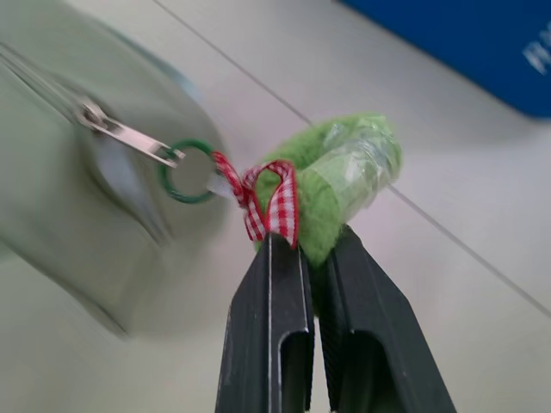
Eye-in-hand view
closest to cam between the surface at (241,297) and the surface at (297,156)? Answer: Looks like the surface at (241,297).
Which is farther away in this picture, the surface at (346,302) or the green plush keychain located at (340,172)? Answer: The green plush keychain located at (340,172) is further.
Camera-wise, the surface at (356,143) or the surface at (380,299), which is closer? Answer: The surface at (380,299) is the nearer one.
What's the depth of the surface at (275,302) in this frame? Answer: About 6.2 cm from the camera.
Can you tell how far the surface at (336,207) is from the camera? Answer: About 7.7 cm from the camera.
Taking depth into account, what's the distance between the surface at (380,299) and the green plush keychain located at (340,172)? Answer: The distance is about 3.4 cm.
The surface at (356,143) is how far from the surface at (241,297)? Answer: Straight line: 5.7 cm.
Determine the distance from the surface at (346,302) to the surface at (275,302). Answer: I'd say 1.3 cm.
